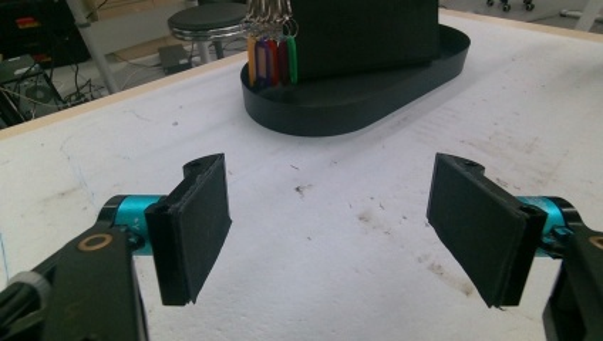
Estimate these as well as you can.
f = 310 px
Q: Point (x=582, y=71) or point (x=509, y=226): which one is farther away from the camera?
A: That would be point (x=582, y=71).
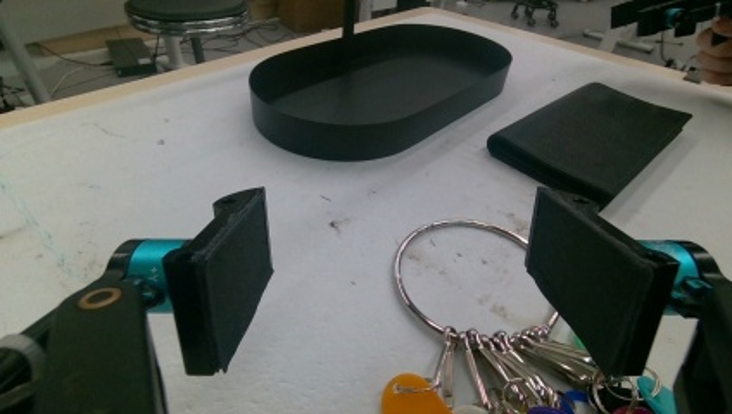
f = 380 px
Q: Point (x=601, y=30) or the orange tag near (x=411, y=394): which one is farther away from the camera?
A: That would be point (x=601, y=30).
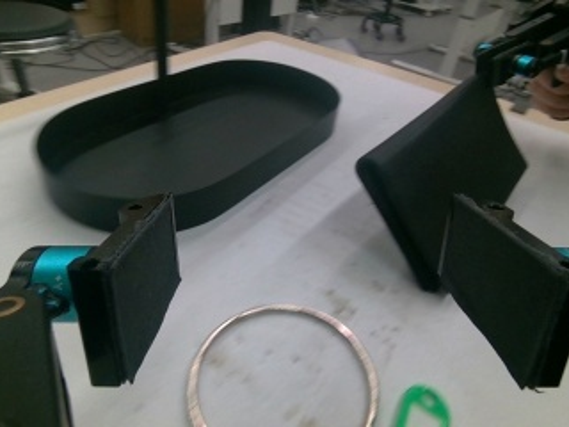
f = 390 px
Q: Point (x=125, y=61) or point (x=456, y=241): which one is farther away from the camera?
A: That would be point (x=125, y=61).
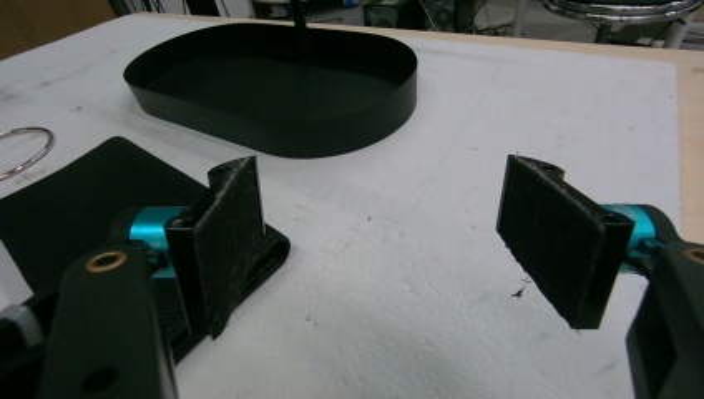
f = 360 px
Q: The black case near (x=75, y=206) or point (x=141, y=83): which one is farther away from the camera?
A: That would be point (x=141, y=83).
